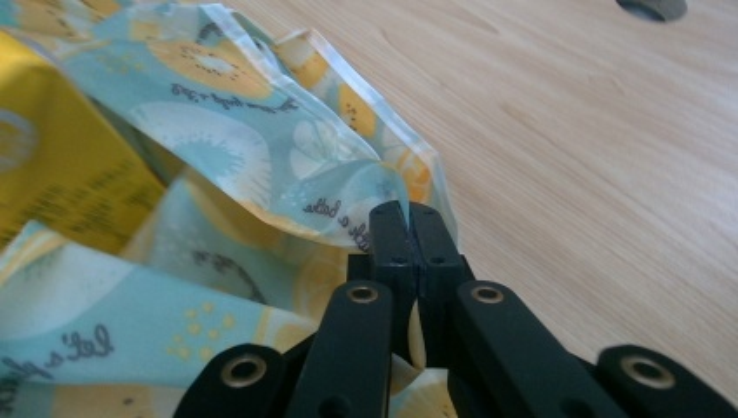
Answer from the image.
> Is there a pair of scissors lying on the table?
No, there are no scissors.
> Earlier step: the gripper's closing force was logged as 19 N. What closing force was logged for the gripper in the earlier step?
19 N
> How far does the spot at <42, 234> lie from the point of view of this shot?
3.0 inches
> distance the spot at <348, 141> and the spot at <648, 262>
5.7 inches
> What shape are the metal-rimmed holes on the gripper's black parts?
Round
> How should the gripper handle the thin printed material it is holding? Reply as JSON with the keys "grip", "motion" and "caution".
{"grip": "pinch the edge firmly between both fingers", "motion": "pull slowly and smoothly", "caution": "avoid snagging or tearing the thin material"}
